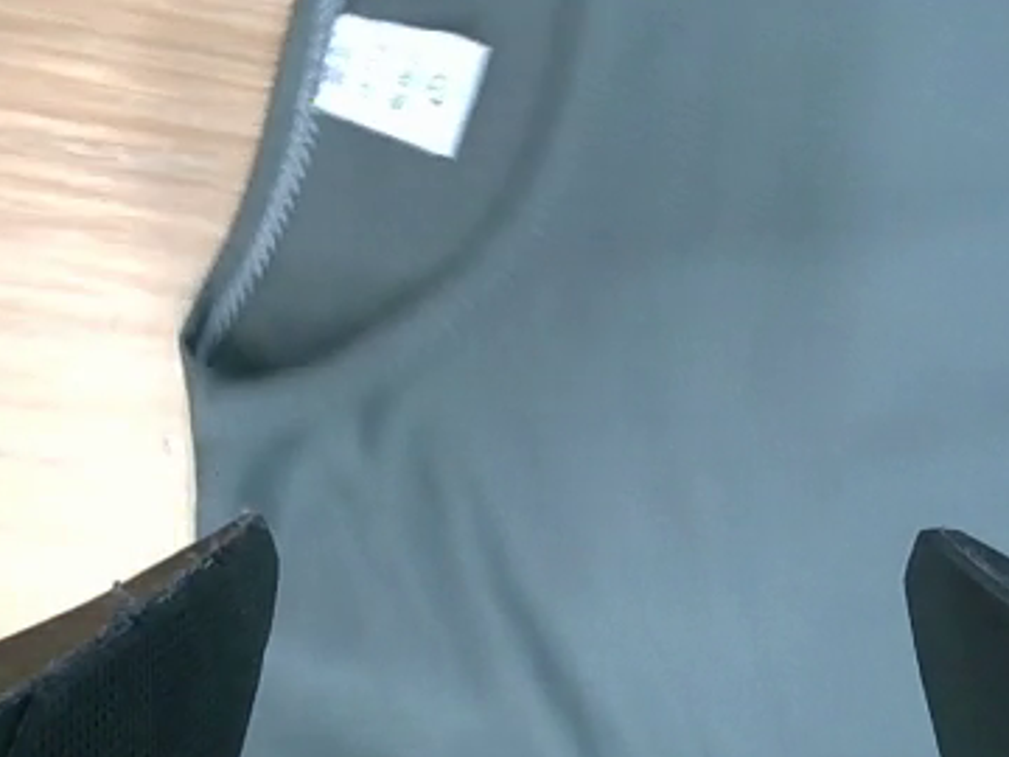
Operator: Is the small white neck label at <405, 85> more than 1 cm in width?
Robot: Yes
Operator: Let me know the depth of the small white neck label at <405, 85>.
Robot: About 242 mm.
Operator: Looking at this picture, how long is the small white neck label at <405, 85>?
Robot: Around 33 mm long.
